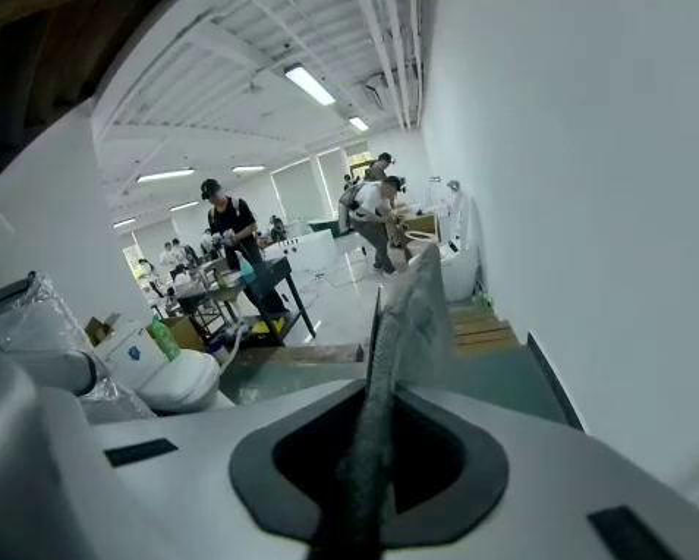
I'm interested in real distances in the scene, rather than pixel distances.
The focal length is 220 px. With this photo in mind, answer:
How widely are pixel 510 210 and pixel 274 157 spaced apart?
4.84m

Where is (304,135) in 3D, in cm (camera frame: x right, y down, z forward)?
(-101.8, -302.8, 416.3)

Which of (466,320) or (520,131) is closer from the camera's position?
(520,131)

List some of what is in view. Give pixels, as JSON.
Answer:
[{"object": "dark grey dust bag", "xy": [402, 321]}]

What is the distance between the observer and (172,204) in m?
4.37

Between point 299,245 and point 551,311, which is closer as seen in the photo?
point 551,311

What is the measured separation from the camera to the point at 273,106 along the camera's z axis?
277.0 centimetres

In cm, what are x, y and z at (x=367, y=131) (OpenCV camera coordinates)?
(30.5, -305.8, 400.9)

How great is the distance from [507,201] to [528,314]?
609 mm

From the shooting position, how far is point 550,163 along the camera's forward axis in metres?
0.51

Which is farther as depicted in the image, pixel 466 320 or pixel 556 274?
pixel 466 320

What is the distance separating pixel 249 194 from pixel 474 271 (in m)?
4.96

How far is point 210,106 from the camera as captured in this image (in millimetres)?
2157

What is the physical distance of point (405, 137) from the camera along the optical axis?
3.94 meters

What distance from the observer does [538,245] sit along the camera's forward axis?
2.383 ft

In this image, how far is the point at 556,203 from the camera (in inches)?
21.31

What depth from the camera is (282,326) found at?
1.79 m

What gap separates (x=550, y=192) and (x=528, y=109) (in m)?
0.33
